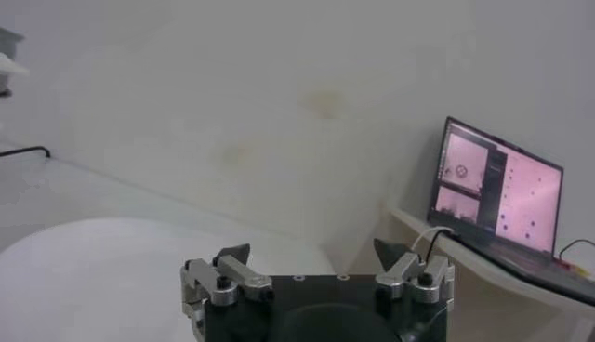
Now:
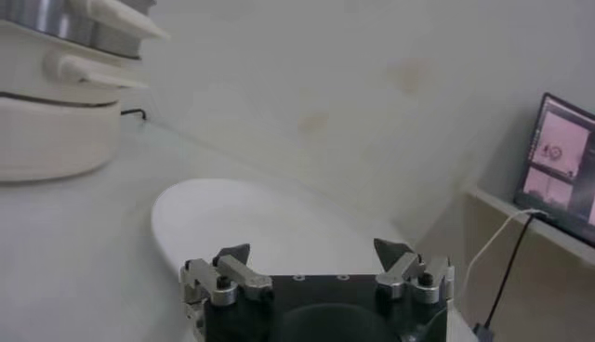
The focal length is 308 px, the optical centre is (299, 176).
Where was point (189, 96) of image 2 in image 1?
[98, 131]
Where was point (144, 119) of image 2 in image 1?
[47, 157]
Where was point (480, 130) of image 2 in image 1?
[395, 153]
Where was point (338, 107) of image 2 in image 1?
[256, 137]
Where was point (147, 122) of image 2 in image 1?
[51, 159]
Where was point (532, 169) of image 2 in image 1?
[442, 188]
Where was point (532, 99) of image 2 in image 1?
[437, 123]
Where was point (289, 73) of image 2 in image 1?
[204, 105]
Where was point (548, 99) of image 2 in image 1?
[450, 123]
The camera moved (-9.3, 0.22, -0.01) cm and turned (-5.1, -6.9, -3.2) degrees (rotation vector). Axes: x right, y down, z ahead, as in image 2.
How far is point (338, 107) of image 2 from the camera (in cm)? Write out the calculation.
In image 1: (256, 137)
Lens distortion: small
Without the rotation = (256, 137) rotated by (5.1, 6.9, 3.2) degrees = (296, 108)
Shift in x = 296 - 338 = -42 px
Pixels from centre = 296 - 299 = -3 px
Depth = (focal length * move right - pixels from centre * move ahead) / shift = (308 * (-9.3) - (-3) * (-0.01)) / (-42) = (-2864.4 - 0.03) / (-42) = -2864.43 / (-42) = 68.2 cm
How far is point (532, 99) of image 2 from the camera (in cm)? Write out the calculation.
In image 1: (437, 123)
Lens distortion: small
Without the rotation = (437, 123) rotated by (5.1, 6.9, 3.2) degrees = (491, 99)
Shift in x = 491 - 532 = -41 px
Pixels from centre = 491 - 299 = 192 px
Depth = (focal length * move right - pixels from centre * move ahead) / shift = (308 * (-9.3) - 192 * (-0.01)) / (-41) = (-2864.4 - (-1.92)) / (-41) = -2862.48 / (-41) = 69.8 cm
